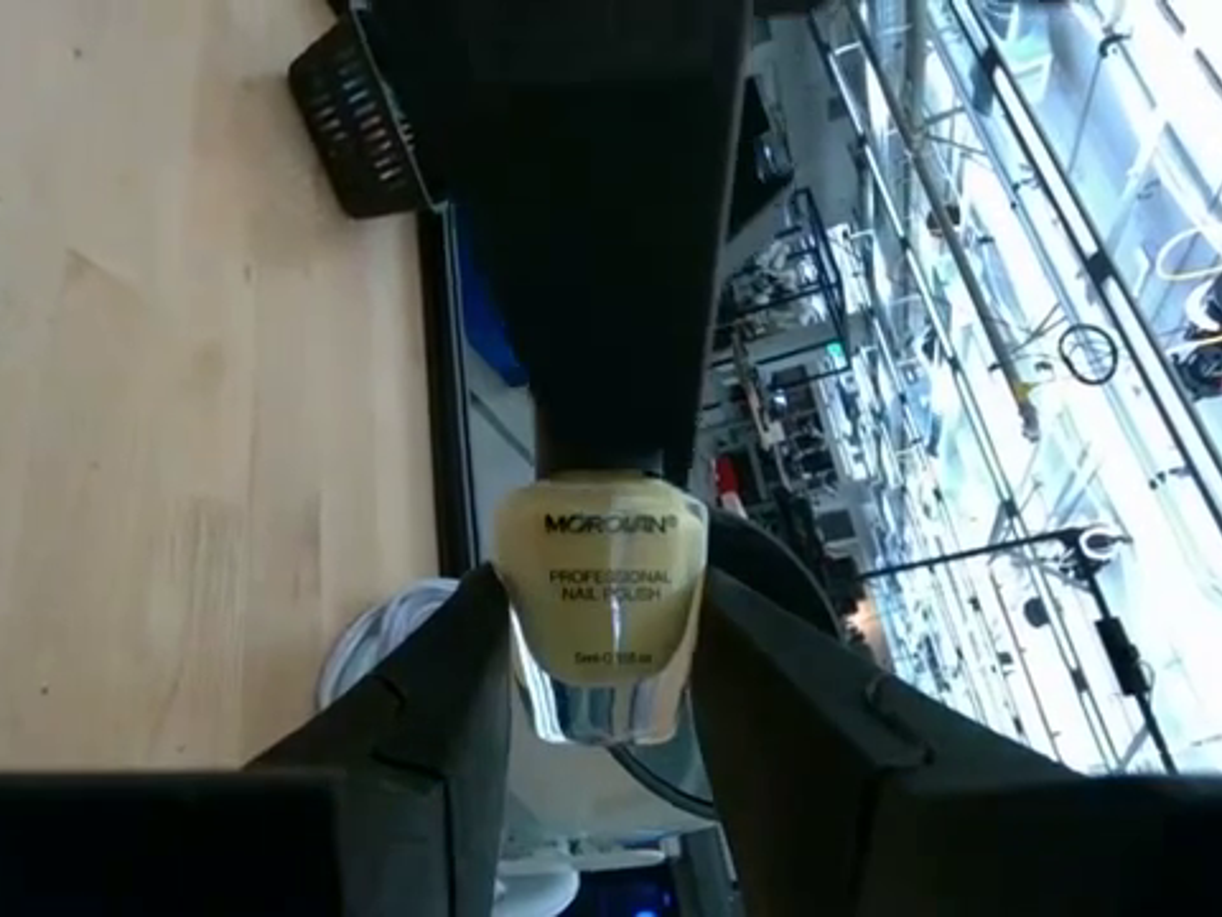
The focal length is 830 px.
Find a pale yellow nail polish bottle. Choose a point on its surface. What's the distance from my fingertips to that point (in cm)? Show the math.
Where the fingertips would meet: at (593, 603), depth: about 10.9 cm
Pale yellow nail polish bottle: at (602, 599), depth: about 9.6 cm
Forward = object depth - fingertip depth = 9.6 - 10.9 = -1.3 cm
Right of the fingertips: about 0.0 cm
Down from the fingertips: about -0.2 cm
Total distance = sqrt(forward^2 + right^2 + down^2) = sqrt((-1.3)^2 + 0.0^2 + (-0.2)^2) = 1.3 cm
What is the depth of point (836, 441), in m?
4.223
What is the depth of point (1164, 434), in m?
3.288
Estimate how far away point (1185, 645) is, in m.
3.220
